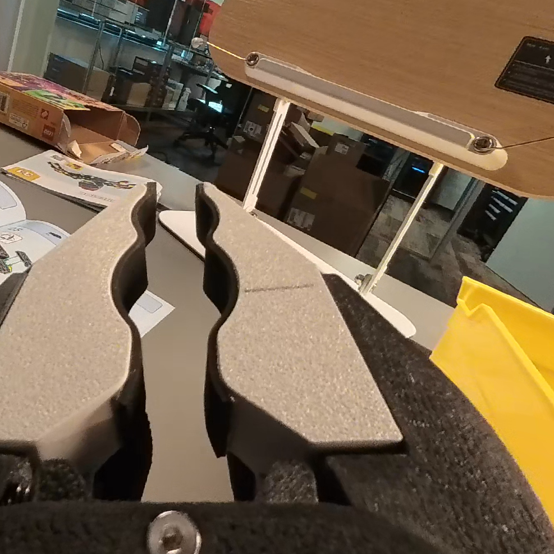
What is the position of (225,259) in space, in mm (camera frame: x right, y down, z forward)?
(-13, -4, 101)

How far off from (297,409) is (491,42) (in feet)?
1.20

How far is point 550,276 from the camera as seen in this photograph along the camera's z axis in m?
4.12

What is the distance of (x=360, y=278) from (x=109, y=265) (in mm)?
366

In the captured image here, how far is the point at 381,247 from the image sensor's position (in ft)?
12.44

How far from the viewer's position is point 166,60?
4414 mm

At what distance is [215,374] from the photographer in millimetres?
76

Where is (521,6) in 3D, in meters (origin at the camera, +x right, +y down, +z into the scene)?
(0.166, -0.194, 0.346)

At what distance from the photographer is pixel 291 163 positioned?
297.3 centimetres

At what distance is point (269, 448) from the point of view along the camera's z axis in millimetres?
72

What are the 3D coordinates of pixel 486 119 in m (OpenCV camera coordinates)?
(0.140, -0.113, 0.346)

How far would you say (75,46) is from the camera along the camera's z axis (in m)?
3.68

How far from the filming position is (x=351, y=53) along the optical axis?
0.37m

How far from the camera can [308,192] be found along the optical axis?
2.87 metres
